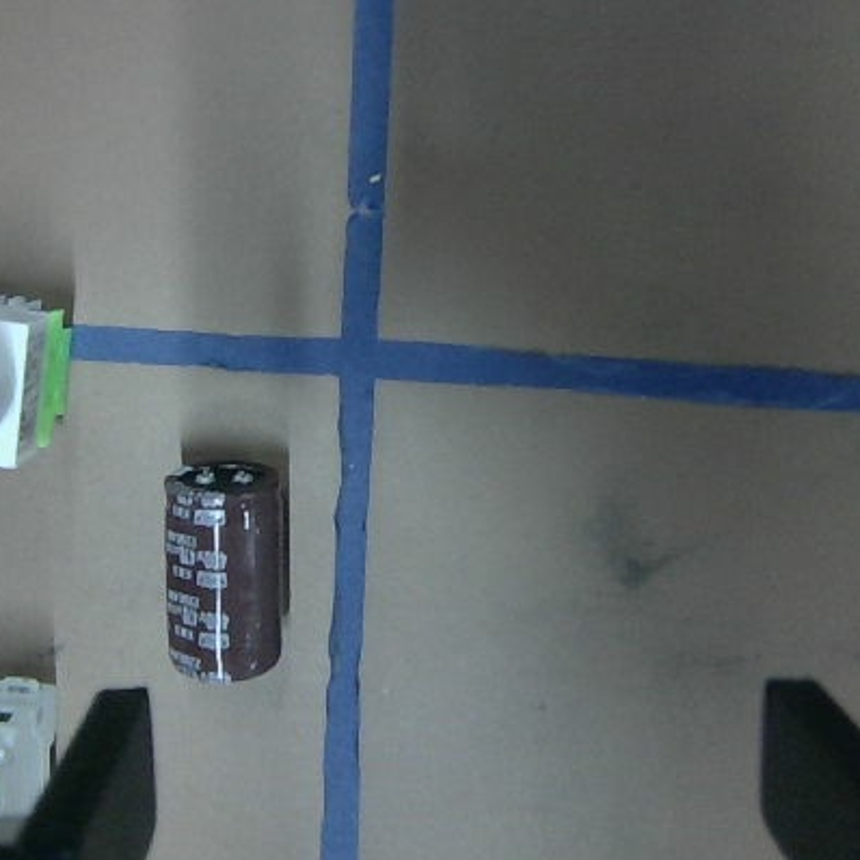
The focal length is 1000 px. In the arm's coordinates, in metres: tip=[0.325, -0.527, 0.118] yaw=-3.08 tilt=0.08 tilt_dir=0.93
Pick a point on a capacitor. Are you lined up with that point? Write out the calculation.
Capacitor: pixel (223, 517)
Where the gripper would land: (437, 486)
Error right in the picture: about -0.054 m
Error up in the picture: about -0.001 m
Picture right, in the arm's axes = (cos(yaw), sin(yaw)) = (cos(-3.08), sin(-3.08)) = (-0.998, -0.062)
Picture up, in the arm's axes = (-sin(yaw), cos(yaw)) = (0.062, -0.998)
Move = error right * picture right + error up * picture up = -0.054 * (-0.998, -0.062) + (-0.001) * (0.062, -0.998) = (0.054, 0.004) m
New position = tip + move = (0.325, -0.527) + (0.054, 0.004) = (0.379, -0.523) m
Distance to move = sqrt(0.054^2 + 0.004^2) = 0.054 m
Lined up (within 0.02 m)? 0.054 >= 0.02, so no
